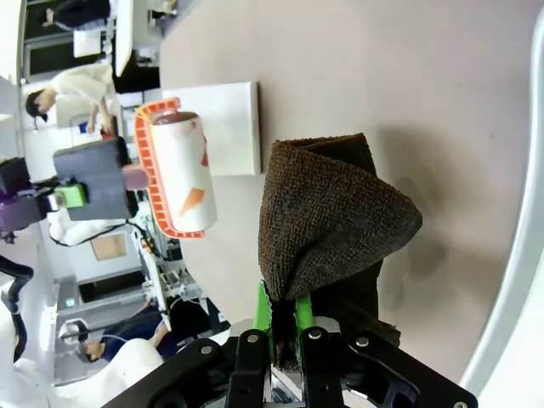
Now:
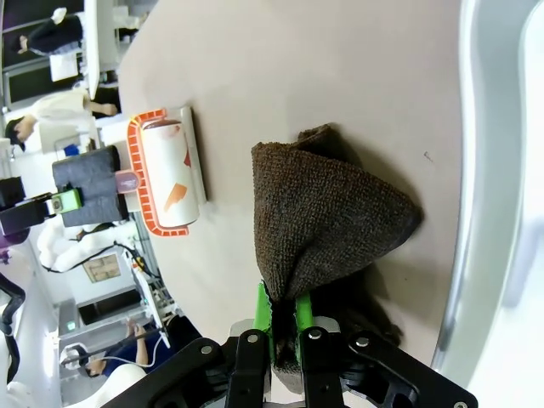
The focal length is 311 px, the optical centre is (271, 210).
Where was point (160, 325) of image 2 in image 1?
[163, 308]
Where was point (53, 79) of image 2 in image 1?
[75, 55]
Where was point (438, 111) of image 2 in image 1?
[506, 105]
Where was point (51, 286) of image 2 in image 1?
[53, 261]
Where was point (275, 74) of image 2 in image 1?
[361, 60]
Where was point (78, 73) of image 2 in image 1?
[101, 51]
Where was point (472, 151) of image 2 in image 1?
[538, 132]
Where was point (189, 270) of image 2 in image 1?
[222, 246]
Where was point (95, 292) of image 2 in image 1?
[98, 271]
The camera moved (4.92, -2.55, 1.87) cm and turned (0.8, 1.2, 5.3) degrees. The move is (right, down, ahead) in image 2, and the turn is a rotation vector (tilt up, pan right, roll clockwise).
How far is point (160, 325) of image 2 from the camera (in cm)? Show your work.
Same point in image 1: (163, 308)
Lens distortion: too large to triangulate
Depth by eye ≈ 211.9 cm
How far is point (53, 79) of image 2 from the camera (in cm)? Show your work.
Same point in image 1: (75, 55)
Lens distortion: too large to triangulate
Depth by eye ≈ 364.7 cm
